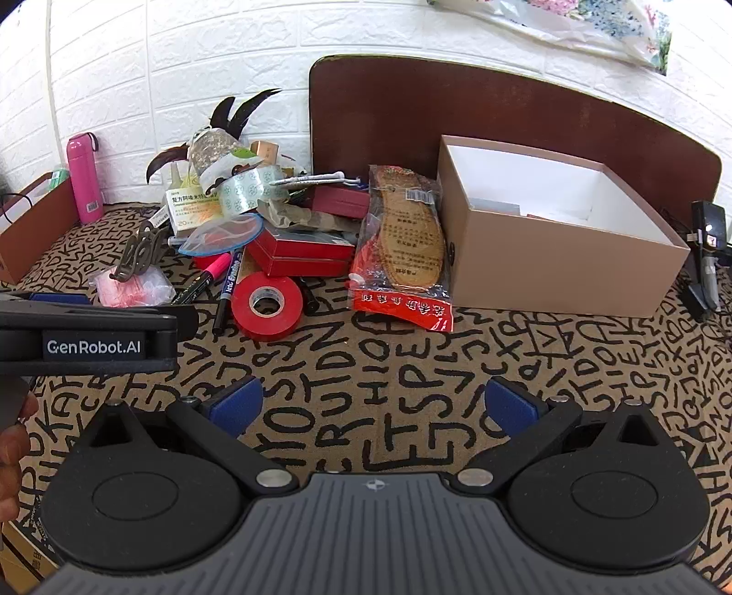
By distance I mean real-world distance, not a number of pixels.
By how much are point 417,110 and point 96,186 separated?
679mm

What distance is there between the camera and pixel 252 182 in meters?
0.372

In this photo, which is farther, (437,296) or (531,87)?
(531,87)

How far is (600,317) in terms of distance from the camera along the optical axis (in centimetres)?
36.5

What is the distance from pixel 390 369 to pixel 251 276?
0.173m

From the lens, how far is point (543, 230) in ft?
0.970

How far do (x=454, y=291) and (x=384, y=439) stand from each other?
0.178 metres

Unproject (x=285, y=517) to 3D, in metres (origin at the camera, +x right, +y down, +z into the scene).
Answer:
(-0.015, 0.036, 0.046)

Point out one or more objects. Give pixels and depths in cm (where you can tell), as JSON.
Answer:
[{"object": "packaged insole", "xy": [405, 238], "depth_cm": 38.7}, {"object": "open tan box", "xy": [558, 256], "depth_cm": 31.4}, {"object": "red tape roll", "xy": [268, 305]}]

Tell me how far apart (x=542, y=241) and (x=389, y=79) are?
346 millimetres

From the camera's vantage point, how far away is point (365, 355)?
0.318 metres

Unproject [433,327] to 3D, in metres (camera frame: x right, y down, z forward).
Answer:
(0.059, 0.031, 0.341)

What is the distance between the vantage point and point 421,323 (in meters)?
0.339

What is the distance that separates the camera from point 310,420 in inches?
10.35

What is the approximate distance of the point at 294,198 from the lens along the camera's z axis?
43.0 cm

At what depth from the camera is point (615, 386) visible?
0.283 meters

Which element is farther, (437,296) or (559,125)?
(559,125)

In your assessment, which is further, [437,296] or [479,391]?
[437,296]
